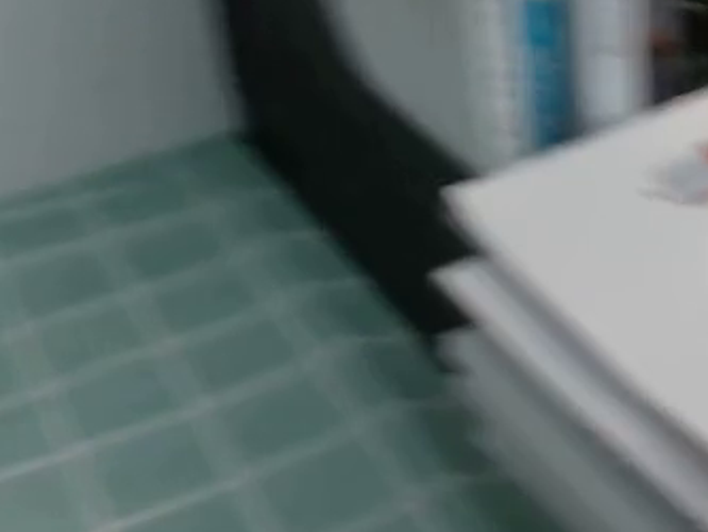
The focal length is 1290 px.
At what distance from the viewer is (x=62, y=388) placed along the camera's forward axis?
51.2 centimetres

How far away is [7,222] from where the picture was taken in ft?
1.975

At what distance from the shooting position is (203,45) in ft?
1.989

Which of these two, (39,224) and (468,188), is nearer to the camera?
(468,188)

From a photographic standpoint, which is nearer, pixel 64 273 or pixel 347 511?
pixel 347 511

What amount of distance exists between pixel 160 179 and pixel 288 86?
0.383 feet

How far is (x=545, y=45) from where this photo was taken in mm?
385

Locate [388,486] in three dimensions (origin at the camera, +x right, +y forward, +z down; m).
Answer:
(0.012, 0.450, 0.076)

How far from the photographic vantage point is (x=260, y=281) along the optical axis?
551 millimetres

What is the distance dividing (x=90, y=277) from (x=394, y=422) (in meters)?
0.166

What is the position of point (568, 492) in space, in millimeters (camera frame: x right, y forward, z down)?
(58, 348, 61)

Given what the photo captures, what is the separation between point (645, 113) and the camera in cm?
40.9

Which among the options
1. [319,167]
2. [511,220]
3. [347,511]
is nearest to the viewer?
[511,220]

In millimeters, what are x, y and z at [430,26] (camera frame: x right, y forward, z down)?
(23, 380, -71)

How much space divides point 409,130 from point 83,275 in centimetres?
20.0

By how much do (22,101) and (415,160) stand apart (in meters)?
0.227

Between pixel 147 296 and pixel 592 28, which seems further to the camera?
pixel 147 296

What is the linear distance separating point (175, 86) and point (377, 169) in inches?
6.99

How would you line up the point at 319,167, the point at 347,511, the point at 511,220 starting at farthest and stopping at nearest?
the point at 319,167 > the point at 347,511 > the point at 511,220

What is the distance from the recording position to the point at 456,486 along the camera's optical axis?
0.446m

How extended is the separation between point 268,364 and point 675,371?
8.70 inches

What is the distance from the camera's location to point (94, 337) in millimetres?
535

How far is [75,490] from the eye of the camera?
1.535ft
